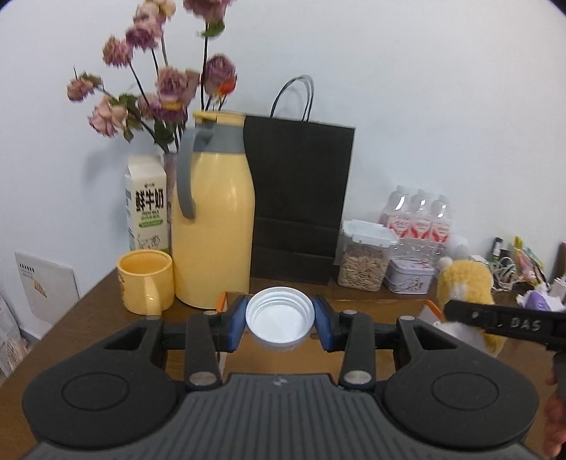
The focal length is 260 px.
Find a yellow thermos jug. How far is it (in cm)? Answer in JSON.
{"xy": [213, 203], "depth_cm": 36.7}
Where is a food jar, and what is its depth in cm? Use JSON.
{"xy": [368, 241], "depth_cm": 50.2}
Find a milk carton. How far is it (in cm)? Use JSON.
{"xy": [146, 179], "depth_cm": 43.6}
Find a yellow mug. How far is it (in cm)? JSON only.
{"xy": [148, 299], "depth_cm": 32.7}
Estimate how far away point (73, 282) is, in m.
0.71
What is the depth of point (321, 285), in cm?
55.0
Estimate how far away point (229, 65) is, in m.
0.37
